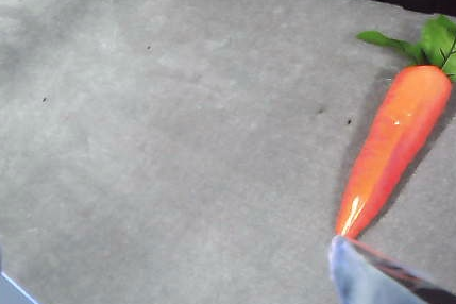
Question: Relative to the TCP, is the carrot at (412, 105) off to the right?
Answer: yes

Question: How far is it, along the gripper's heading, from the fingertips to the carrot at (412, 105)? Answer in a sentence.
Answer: Ignoring sideways offset, the carrot at (412, 105) is ahead of the fingertips along the approach axis by 20.4 centimetres.

